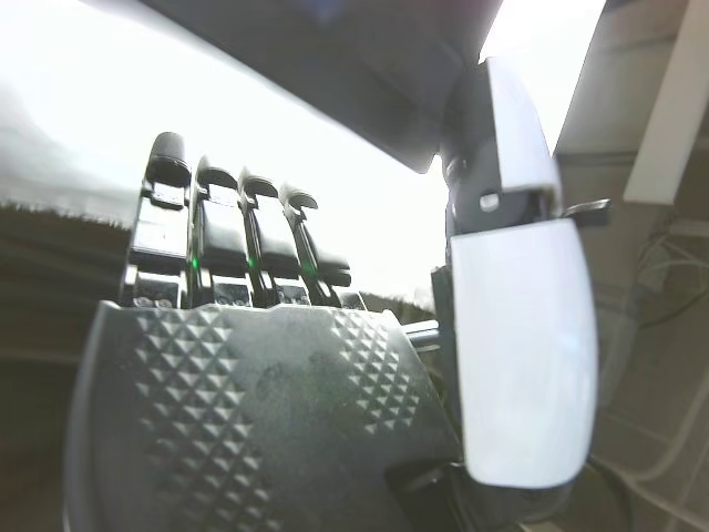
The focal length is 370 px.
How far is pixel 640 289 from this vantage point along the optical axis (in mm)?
1522

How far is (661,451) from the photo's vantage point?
1519 millimetres

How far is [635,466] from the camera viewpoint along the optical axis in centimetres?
157.4

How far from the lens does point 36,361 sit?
44.0 cm

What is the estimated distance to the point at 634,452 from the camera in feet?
5.21

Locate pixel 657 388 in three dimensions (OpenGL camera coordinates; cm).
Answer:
(124.8, -41.1, -154.3)

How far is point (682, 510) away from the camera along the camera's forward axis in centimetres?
143.2

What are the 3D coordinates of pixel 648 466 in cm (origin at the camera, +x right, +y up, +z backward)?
(121.7, -74.8, -154.3)

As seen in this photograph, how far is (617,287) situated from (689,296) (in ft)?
0.85

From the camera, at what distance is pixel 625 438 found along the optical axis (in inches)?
63.68

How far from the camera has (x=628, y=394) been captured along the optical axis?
5.305 ft

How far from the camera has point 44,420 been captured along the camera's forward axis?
0.46 m

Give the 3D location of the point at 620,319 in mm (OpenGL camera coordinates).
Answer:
(1101, -118, -1571)

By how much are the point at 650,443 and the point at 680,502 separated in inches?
9.28

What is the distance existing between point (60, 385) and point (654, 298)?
1909 millimetres
